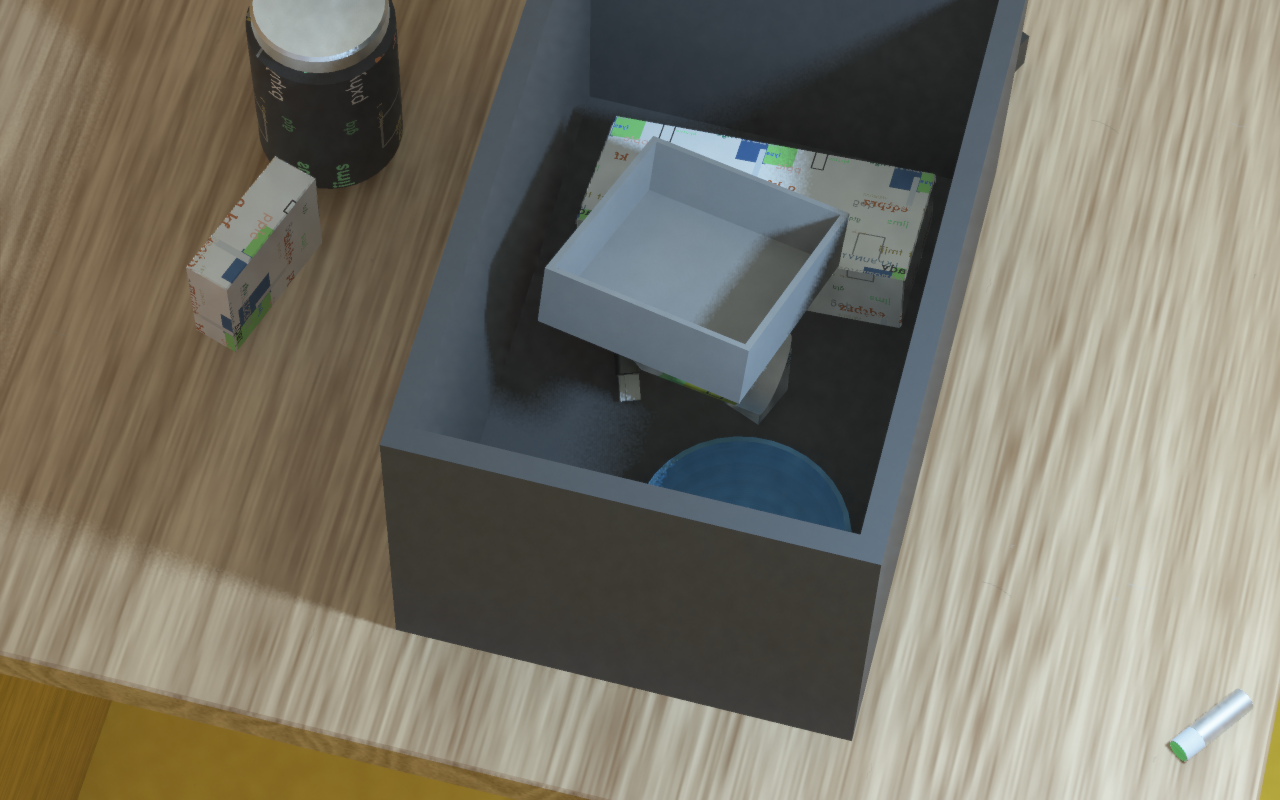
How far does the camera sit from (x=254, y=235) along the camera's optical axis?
7.161 feet

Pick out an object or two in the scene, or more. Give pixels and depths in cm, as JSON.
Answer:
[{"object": "plug", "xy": [627, 378], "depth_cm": 220.8}, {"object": "box", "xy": [255, 254], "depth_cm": 217.8}]

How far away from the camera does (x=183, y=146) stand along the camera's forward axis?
2.29m

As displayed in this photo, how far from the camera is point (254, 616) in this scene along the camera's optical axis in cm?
215.0

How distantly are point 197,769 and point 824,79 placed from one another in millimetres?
1098

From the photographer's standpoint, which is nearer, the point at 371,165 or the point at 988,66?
the point at 988,66

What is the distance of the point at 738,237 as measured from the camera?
214.0cm

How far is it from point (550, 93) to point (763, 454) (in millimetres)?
234

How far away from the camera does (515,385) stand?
7.281 feet

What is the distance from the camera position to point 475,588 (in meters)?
2.07

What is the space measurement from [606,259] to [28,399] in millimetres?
354

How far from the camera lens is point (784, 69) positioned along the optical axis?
2.24m

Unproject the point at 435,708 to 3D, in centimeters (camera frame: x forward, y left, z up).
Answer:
(212.5, 11.2, -16.9)

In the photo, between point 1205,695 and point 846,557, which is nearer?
point 846,557

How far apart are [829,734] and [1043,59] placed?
466mm

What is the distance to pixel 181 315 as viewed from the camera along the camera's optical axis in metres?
2.24

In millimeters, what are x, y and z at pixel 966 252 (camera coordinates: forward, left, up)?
(2102, -177, 80)
